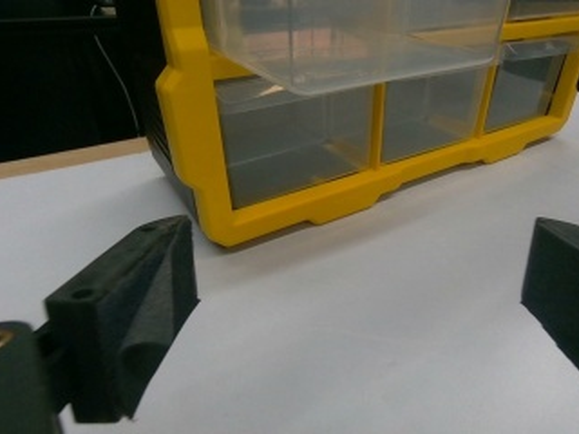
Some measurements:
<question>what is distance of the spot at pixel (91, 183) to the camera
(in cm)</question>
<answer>34.9 cm</answer>
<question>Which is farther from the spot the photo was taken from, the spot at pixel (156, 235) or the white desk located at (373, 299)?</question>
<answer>the white desk located at (373, 299)</answer>
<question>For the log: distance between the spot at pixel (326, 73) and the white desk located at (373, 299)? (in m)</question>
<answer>0.123 m</answer>
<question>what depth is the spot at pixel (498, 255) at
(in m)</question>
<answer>0.240 m</answer>
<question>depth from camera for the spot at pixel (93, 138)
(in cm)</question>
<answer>156.5 cm</answer>
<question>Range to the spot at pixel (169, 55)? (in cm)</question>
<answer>19.1 cm</answer>
